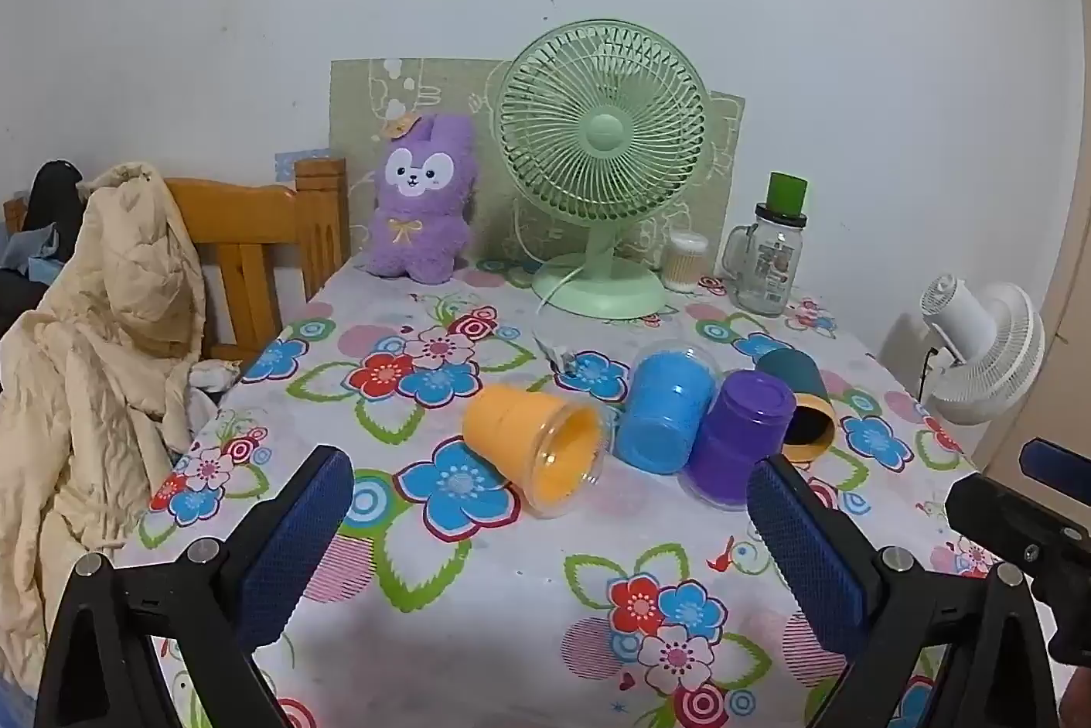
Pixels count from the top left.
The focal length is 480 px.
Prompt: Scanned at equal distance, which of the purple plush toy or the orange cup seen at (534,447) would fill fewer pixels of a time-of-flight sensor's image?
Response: the orange cup

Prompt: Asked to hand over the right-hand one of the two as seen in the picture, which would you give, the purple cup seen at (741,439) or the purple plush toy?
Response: the purple cup

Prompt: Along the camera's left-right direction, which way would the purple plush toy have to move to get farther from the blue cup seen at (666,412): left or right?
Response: left

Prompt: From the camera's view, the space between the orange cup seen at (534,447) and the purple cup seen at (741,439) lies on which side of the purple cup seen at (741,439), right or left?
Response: left

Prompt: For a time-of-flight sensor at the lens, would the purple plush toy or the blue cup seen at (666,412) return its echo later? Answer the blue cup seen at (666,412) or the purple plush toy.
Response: the purple plush toy

